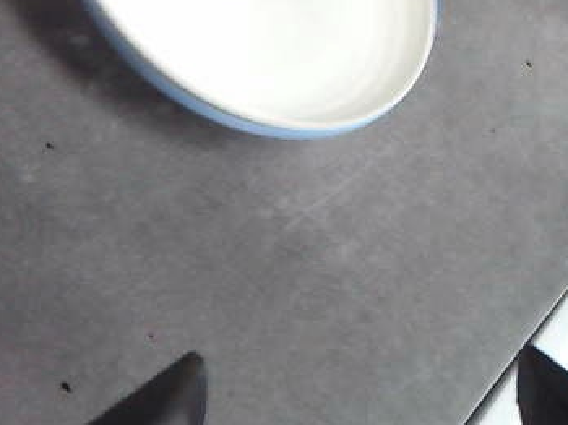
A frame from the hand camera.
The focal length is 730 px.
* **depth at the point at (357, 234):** 429 mm
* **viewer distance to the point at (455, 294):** 434 mm
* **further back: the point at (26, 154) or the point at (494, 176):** the point at (494, 176)
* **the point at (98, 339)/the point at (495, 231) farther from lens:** the point at (495, 231)
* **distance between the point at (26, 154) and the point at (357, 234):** 181 mm
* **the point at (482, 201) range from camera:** 471 mm
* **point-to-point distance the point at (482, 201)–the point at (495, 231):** 21 mm
